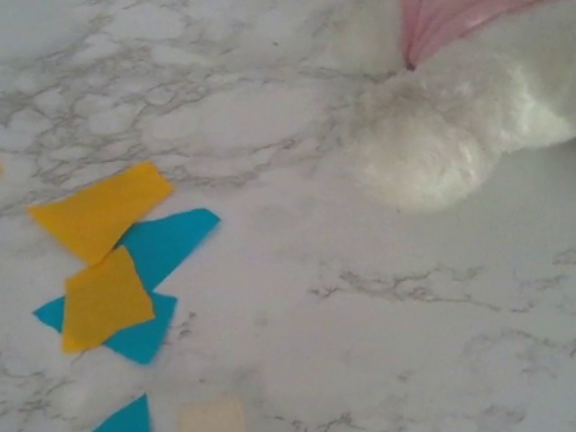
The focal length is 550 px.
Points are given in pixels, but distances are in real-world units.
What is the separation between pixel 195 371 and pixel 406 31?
0.246m

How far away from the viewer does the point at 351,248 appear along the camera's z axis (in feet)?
1.019

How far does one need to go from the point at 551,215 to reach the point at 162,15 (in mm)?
303

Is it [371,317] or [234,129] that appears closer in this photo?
[371,317]

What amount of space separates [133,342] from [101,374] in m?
0.022

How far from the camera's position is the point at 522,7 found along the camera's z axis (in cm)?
30.8

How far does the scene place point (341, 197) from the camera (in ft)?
1.084

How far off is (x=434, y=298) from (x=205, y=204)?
13.9cm

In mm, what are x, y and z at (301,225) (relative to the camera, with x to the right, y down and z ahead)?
(7, 6, 317)

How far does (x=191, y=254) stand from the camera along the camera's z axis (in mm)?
300

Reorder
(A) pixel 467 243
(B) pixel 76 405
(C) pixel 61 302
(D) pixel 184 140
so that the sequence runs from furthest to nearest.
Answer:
1. (D) pixel 184 140
2. (A) pixel 467 243
3. (C) pixel 61 302
4. (B) pixel 76 405

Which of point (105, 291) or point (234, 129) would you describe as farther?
point (234, 129)

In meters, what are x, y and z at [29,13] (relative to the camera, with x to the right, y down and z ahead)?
(-0.195, -0.153, 0.407)

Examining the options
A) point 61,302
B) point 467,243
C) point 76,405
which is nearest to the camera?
point 76,405

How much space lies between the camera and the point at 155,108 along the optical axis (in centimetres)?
36.1

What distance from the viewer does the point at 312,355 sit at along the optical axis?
0.273 meters

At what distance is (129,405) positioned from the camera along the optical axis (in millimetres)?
250

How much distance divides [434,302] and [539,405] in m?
0.070

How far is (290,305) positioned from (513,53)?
17.6cm

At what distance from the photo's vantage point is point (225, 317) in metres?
0.280

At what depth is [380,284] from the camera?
0.299 metres

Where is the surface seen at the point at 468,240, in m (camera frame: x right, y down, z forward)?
(0.103, 0.014, 0.321)
